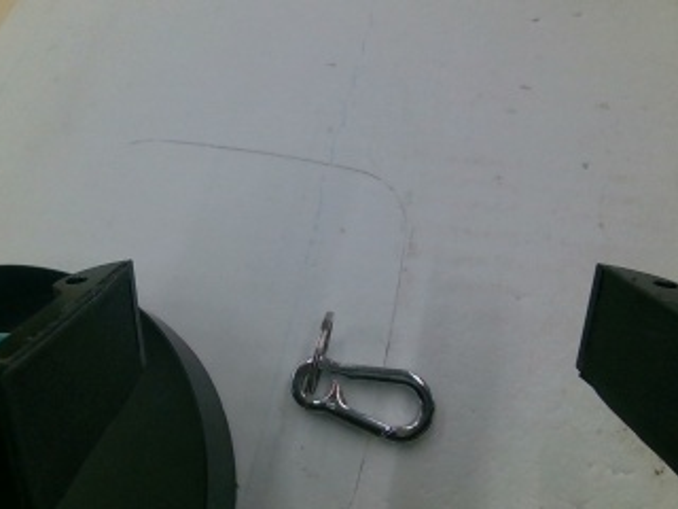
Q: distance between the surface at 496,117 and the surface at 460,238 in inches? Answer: 2.4
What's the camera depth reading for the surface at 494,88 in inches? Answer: 8.1
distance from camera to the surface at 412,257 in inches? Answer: 7.0
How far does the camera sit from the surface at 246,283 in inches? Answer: 6.9
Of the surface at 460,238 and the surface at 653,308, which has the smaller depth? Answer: surface at 653,308
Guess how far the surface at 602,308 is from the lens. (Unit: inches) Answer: 3.7
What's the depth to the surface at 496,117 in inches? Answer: 7.9
